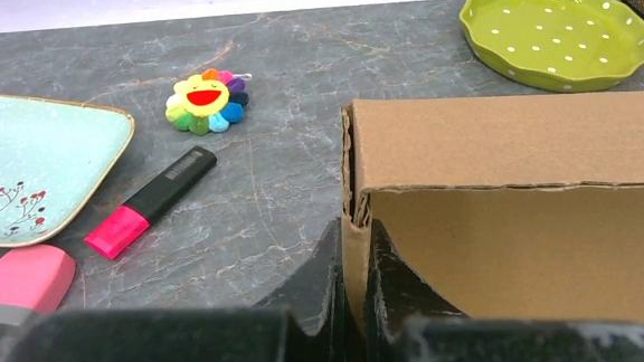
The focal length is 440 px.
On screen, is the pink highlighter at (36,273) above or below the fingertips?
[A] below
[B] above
A

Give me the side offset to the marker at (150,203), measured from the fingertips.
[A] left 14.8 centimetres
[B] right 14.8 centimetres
A

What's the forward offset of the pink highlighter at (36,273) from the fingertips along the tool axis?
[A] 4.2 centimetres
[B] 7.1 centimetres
A

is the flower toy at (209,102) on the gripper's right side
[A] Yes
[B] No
B

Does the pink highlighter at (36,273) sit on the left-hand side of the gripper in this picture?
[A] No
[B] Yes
B

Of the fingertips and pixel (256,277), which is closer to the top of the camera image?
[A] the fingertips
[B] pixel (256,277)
A

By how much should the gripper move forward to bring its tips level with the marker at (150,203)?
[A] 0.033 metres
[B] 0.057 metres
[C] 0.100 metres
C

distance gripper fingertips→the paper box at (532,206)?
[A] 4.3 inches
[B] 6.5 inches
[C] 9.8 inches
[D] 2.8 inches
D

